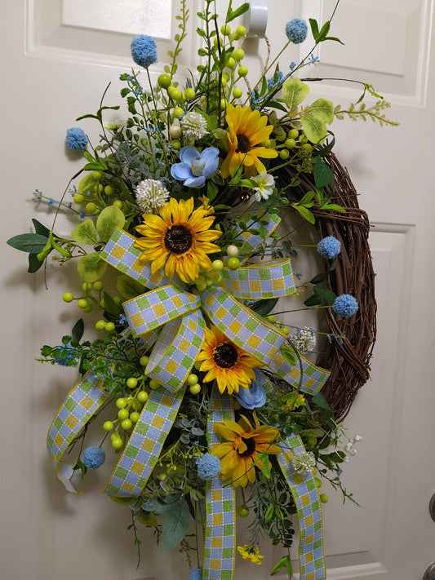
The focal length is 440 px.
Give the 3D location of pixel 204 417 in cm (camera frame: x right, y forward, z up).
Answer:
(-2, 76, -22)

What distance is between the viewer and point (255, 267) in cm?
74

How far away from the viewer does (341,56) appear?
0.91 metres

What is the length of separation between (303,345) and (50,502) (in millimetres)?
559

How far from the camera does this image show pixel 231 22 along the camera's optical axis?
0.83 meters

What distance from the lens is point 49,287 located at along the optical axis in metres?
0.82

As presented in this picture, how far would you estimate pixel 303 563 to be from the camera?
811 mm

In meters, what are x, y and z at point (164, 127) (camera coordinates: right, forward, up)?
(-0.09, 0.74, 0.27)

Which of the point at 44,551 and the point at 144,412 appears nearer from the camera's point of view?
the point at 144,412

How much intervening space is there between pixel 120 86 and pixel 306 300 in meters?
0.52

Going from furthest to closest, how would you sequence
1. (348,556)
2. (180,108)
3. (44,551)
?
(348,556) → (44,551) → (180,108)

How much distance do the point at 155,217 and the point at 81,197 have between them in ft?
0.55

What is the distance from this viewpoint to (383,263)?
3.20 feet

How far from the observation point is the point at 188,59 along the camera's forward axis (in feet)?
2.73

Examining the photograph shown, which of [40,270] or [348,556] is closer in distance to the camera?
[40,270]

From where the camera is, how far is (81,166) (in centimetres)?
81

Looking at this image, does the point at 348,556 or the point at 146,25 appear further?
the point at 348,556

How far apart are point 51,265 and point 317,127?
52 centimetres

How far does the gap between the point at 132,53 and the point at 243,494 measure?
0.77 m

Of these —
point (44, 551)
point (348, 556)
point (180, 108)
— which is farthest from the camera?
point (348, 556)

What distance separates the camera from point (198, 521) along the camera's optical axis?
2.59ft

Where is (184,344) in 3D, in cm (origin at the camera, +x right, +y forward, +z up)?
(-5, 67, -8)

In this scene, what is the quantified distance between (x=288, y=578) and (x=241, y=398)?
19.7 inches
